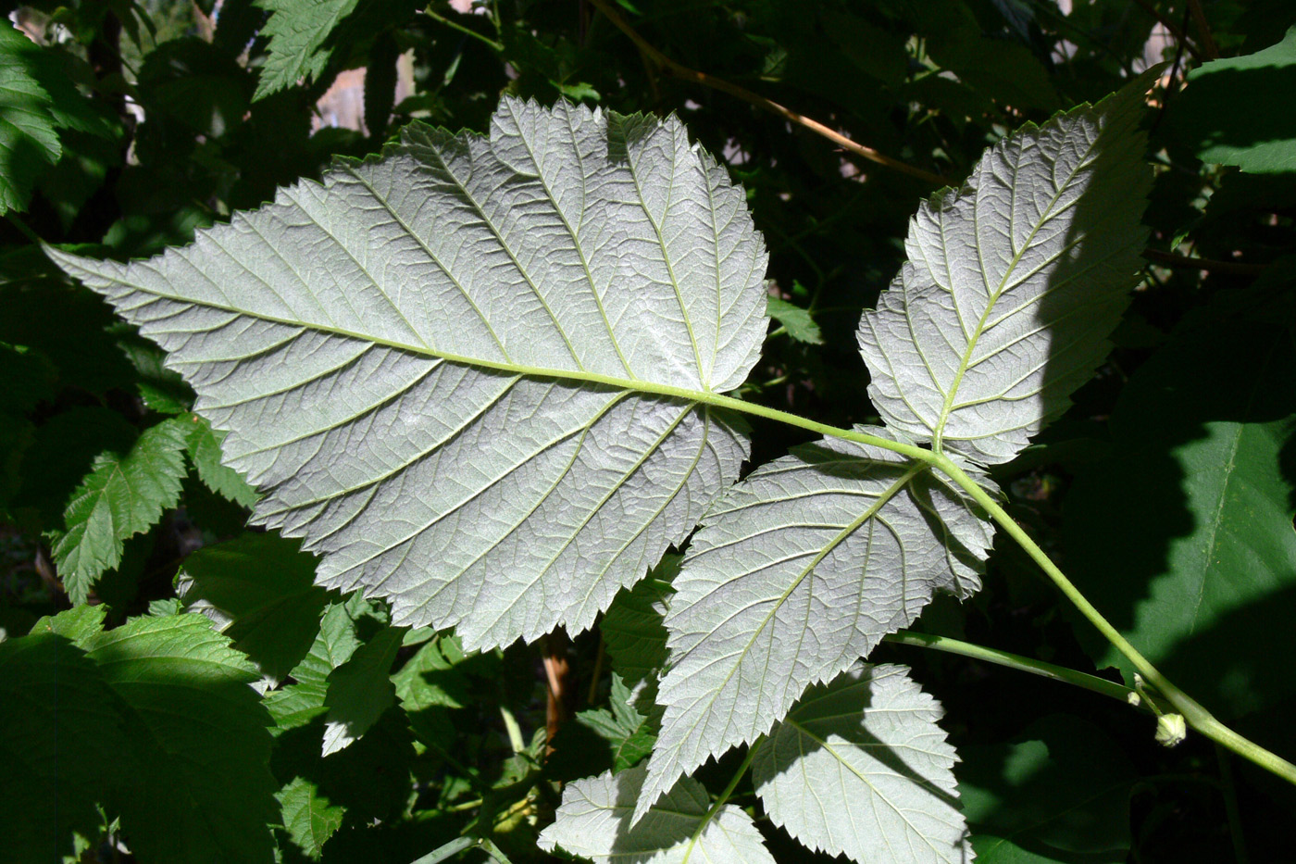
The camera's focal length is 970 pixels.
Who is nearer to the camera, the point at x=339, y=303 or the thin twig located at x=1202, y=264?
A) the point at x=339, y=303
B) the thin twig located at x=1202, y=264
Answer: A
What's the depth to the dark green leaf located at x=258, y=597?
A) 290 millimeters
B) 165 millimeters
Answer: B
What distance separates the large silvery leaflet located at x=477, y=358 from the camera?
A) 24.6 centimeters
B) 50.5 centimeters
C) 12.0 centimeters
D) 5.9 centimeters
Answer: C
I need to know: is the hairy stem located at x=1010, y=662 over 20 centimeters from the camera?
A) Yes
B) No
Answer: B
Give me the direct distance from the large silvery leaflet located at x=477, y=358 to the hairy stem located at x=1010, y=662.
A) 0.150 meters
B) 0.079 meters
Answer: B
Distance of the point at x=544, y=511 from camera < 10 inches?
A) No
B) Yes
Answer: B
